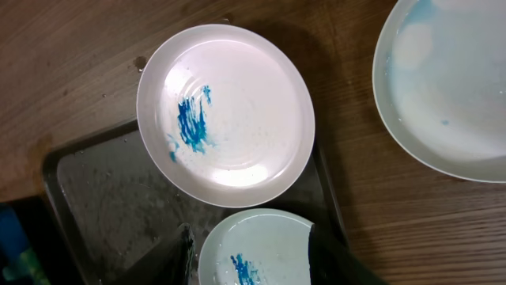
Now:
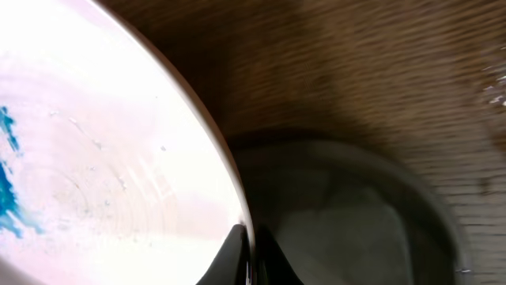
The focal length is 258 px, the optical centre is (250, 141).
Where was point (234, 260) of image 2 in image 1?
on the gripper
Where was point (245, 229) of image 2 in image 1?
on the gripper
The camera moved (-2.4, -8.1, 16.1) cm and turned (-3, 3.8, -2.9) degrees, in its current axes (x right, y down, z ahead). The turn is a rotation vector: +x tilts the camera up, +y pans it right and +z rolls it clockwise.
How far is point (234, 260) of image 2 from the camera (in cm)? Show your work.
Same point in image 1: it moves with the camera, so can't triangulate
Depth ≈ 6.6 cm
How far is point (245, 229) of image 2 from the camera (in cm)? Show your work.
Same point in image 1: it moves with the camera, so can't triangulate
Depth ≈ 8.7 cm
